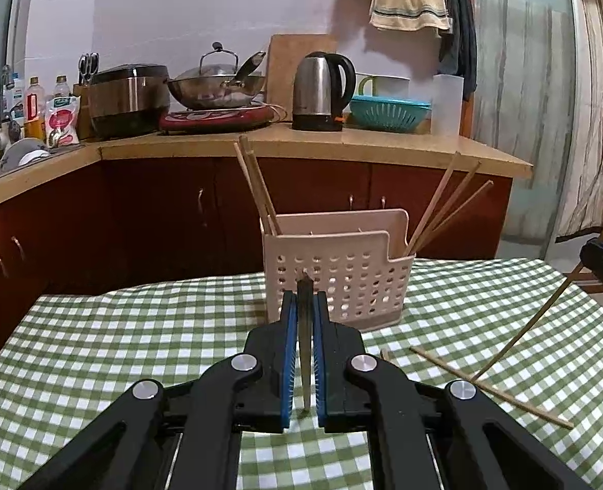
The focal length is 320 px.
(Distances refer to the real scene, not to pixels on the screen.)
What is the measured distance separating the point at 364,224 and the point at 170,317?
0.29 m

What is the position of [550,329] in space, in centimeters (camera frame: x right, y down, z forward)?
(38.1, 13.9, 36.3)

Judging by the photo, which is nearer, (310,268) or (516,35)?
(310,268)

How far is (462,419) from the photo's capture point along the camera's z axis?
5.3cm

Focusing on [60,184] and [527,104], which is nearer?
[60,184]

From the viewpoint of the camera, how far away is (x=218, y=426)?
0.175 ft

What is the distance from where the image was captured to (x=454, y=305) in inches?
17.41

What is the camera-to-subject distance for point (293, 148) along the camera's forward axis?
0.66m

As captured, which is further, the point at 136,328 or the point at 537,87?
the point at 537,87

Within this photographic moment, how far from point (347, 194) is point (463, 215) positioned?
0.949 feet

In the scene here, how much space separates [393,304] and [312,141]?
1.321 feet

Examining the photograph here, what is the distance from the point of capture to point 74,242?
0.67 metres

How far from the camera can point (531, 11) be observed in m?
0.96

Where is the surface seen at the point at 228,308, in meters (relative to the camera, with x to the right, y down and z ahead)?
(-0.104, 0.091, 0.438)

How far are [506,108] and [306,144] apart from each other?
1.27 metres

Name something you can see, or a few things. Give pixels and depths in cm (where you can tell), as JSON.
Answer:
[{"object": "holder", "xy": [340, 282], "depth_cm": 35.5}, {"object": "chopstick", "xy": [305, 353]}]

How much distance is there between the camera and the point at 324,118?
0.81m

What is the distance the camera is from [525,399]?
265 mm
